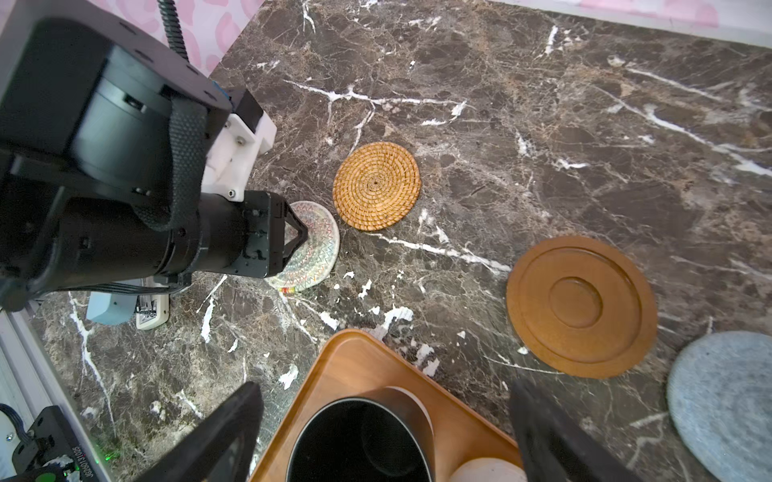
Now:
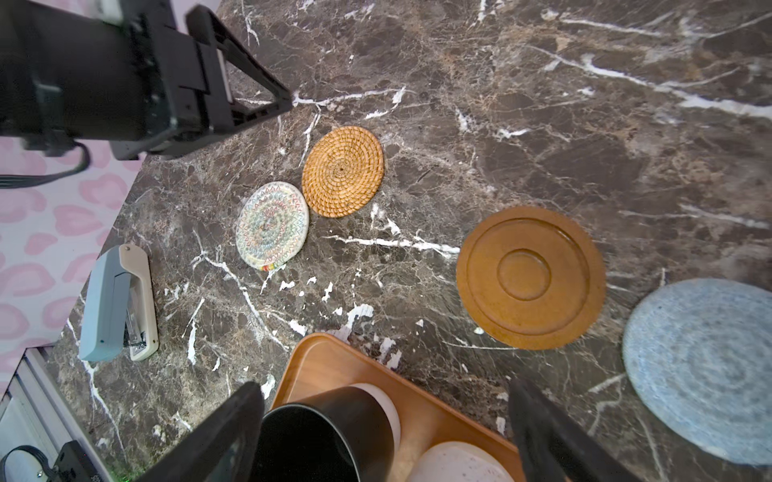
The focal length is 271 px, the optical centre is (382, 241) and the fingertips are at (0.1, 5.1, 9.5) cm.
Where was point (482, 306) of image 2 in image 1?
[530, 326]
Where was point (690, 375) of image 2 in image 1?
[734, 423]
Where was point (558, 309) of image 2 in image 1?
[607, 341]
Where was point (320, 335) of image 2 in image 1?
[354, 332]
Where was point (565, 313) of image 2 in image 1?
[613, 345]
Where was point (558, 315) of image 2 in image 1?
[607, 346]
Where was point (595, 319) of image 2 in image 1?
[643, 356]
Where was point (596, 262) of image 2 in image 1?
[649, 302]
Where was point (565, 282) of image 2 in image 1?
[616, 316]
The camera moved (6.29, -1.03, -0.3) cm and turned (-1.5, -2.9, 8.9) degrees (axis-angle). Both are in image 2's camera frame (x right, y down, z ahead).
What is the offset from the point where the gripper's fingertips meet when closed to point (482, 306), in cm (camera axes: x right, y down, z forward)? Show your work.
Same point in image 1: (530, 326)
Lens distortion: small
With the camera's turn undone = (530, 326) rotated by (1.5, 2.9, -8.9) degrees = (558, 295)
Shift in x = 558 - 482 = 76 px
Pixels from centre = 558 - 382 = 176 px
Depth = (focal length × move right - pixels from centre × move ahead) / shift = (271 × 6.29 - 176 × (-0.3)) / 76 = (1704.59 - (-52.8)) / 76 = 1757.39 / 76 = 23.1 cm
Right of the camera ≈ 8.5 cm
Down from the camera ≈ 5.1 cm
From the fingertips = (right, down, depth) - fingertips = (8.5, 5.1, 23.1) - (0.1, 5.1, 9.5) = (8.4, 0.0, 13.6) cm
Between the fingers? no
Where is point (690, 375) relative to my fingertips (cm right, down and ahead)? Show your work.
Same point in image 1: (734, 423)
Lens distortion: small
With the camera's turn undone = (734, 423) rotated by (1.5, 2.9, -8.9) degrees = (793, 365)
Shift in x = 793 - 690 = 103 px
Pixels from centre = 793 - 382 = 411 px
Depth = (focal length × move right - pixels from centre × move ahead) / shift = (271 × 6.29 - 411 × (-0.3)) / 103 = (1704.59 - (-123.3)) / 103 = 1827.89 / 103 = 17.7 cm
Right of the camera ≈ 20.2 cm
Down from the camera ≈ 8.2 cm
From the fingertips = (right, down, depth) - fingertips = (20.2, 8.2, 17.7) - (0.1, 5.1, 9.5) = (20.1, 3.1, 8.2) cm
Between the fingers? no
